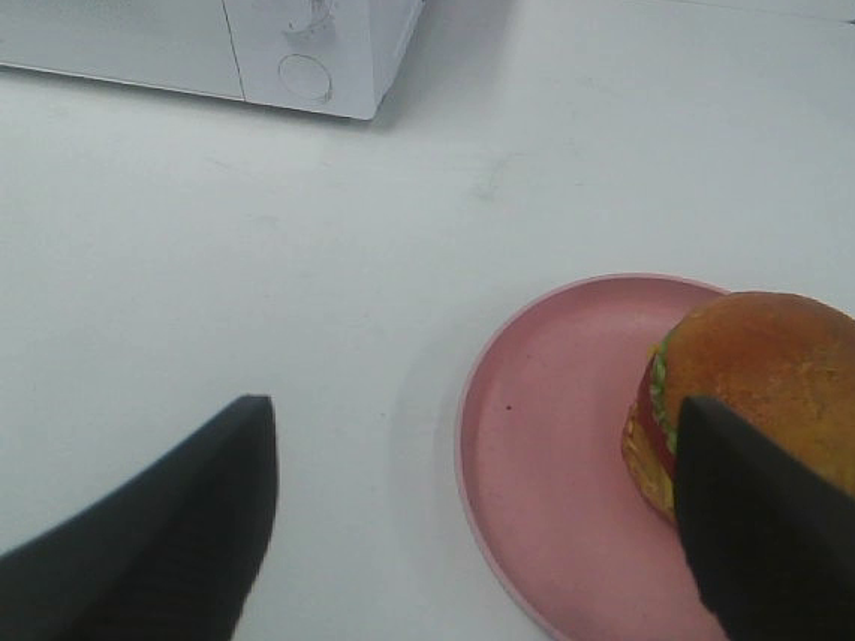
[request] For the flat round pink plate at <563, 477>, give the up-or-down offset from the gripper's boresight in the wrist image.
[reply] 16.2 cm down
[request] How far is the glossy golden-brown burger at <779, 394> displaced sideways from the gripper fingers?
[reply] 12.4 cm to the right
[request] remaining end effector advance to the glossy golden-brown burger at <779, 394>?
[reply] ~15.8 cm
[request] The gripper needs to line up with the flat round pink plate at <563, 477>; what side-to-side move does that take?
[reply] 4.6 cm to the right
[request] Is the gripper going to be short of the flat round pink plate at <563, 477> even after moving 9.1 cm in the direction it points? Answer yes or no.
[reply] yes
